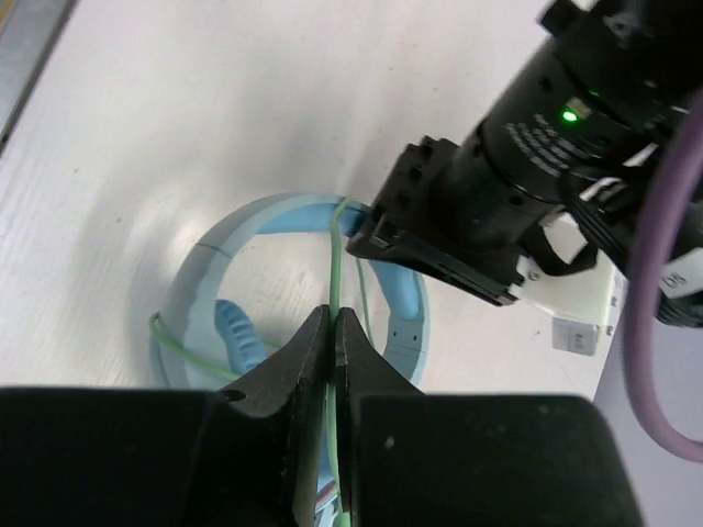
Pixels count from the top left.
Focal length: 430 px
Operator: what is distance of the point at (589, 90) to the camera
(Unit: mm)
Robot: About 135 mm
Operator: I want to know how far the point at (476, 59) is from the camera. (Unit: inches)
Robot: About 16.9 in
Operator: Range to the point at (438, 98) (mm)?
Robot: About 409 mm
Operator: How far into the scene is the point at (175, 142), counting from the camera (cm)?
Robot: About 29.6 cm
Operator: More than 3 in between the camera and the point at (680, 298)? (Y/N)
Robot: Y
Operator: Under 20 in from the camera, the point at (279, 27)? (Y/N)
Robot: Y
